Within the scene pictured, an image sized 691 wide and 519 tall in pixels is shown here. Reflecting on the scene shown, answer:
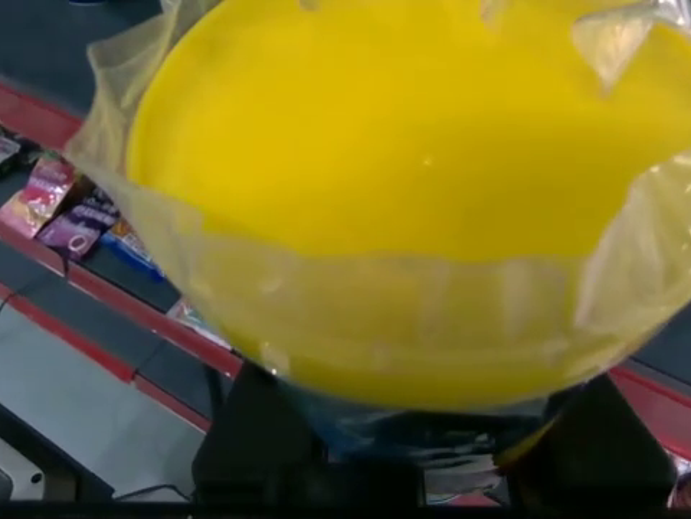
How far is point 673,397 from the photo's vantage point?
0.850 feet

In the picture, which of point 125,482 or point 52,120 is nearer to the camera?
point 52,120

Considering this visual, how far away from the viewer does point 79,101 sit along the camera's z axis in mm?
431

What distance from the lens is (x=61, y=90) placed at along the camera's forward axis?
0.44 meters

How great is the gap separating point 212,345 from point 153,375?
0.49 meters

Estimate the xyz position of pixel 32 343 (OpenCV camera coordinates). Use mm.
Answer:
(-815, 220, 1268)

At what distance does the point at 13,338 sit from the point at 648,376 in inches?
57.78

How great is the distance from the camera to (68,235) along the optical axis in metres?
0.86

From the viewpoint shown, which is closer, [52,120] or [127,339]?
[52,120]

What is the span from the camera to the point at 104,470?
43.44 inches

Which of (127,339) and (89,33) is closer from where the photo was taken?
(89,33)

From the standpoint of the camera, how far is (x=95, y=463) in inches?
43.79

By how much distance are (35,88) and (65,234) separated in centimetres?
48.0

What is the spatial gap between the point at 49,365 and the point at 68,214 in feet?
1.80

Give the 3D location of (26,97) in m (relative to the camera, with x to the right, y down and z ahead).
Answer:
(-0.291, -0.148, 0.444)

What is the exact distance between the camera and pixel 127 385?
1.19 metres

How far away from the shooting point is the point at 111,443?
1125 mm

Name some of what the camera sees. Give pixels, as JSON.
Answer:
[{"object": "yellow lid", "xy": [428, 188]}]
